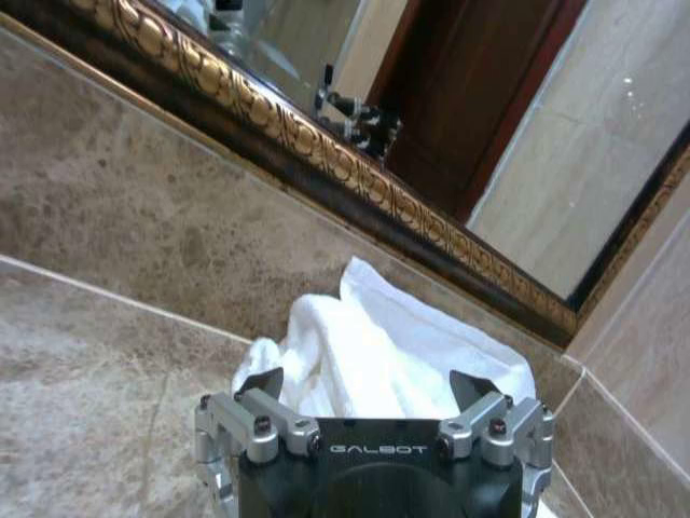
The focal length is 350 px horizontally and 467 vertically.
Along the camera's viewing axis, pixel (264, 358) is 27.8 cm out.
